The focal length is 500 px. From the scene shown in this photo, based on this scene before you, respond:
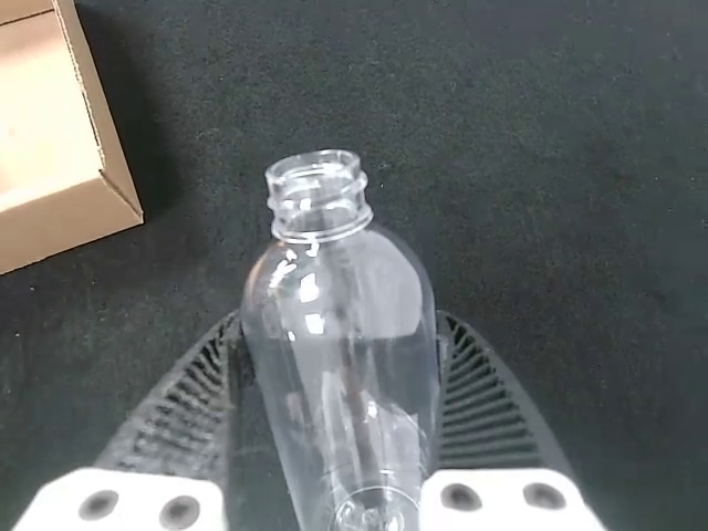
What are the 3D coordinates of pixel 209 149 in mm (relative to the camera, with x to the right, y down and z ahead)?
(-73, -59, 263)

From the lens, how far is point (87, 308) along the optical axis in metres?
0.239

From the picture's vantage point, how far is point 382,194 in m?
0.256

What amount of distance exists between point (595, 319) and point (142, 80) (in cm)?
26.5

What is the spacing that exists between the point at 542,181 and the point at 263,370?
191 millimetres

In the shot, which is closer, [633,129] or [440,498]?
[440,498]

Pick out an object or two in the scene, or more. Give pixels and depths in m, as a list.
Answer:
- uncapped bottle [332, 276]: 0.120 m

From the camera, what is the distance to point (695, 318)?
237mm

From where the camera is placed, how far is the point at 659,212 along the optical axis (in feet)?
0.828

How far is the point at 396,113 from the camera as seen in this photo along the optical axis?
0.884 ft

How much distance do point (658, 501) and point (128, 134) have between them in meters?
0.307

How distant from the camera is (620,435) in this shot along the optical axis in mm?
223

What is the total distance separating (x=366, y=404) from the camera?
123 millimetres

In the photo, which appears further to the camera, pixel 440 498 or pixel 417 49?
pixel 417 49

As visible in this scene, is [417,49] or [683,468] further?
[417,49]

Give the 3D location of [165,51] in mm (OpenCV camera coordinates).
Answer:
(-102, -118, 281)

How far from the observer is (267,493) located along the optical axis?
212 mm

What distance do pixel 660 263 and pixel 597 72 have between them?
0.111m
